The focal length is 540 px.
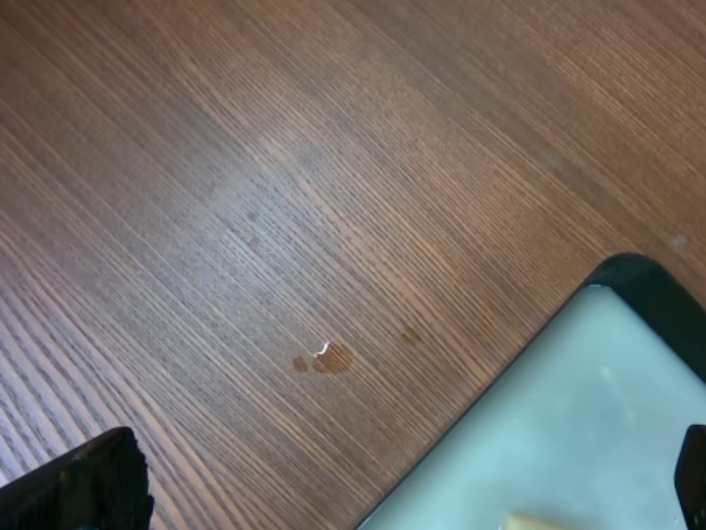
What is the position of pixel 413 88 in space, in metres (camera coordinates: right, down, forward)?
(0.037, -0.105, 0.316)

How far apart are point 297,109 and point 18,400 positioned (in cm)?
20.3

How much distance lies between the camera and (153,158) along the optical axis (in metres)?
0.301

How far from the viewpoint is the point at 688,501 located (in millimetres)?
85

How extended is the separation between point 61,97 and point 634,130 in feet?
1.089

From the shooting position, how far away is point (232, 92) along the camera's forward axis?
1.022 ft

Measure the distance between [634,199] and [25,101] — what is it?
1.138 feet

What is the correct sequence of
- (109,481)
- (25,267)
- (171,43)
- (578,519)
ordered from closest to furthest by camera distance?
(109,481), (578,519), (25,267), (171,43)

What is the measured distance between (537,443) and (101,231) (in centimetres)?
25.1

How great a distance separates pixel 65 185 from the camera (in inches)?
11.66

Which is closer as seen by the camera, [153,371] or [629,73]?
[153,371]

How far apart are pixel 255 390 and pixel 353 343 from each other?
54 millimetres

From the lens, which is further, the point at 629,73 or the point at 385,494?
the point at 629,73

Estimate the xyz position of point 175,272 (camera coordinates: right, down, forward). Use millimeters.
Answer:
(-90, 4, 286)

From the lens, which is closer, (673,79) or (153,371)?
(153,371)

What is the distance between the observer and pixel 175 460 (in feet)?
0.870

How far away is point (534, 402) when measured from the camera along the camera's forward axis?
0.272 meters

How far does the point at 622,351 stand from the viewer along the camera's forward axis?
0.279 meters

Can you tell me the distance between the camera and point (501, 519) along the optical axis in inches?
10.18

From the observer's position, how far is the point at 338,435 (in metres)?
0.269

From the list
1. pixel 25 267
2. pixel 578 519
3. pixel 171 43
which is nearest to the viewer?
pixel 578 519

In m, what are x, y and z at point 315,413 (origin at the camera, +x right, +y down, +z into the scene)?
(-0.018, 0.075, 0.271)

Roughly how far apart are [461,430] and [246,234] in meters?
0.152
